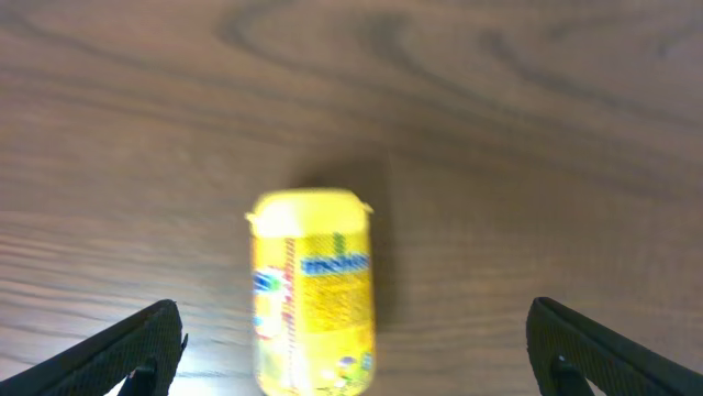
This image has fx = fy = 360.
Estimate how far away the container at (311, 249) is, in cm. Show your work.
True size ≈ 5.4 cm
Opposite edges: (253, 295), (371, 290)
Size in the image = √((371 - 253)² + (295 - 290)²) = 118 px
Depth = focal length · true size / size in the image = 360 · 5.4 / 118 = 16.5 cm
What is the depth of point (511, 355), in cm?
21.0
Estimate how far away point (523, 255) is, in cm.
21.7
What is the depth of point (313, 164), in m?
0.215
